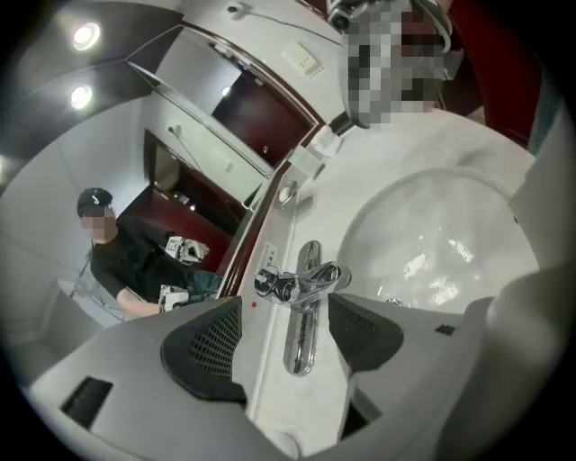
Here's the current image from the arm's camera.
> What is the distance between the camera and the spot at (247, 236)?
approx. 31.6 cm
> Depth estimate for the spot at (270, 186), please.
approx. 45.3 cm
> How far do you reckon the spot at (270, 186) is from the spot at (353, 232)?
approx. 31.2 cm
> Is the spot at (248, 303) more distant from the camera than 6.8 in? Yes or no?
yes
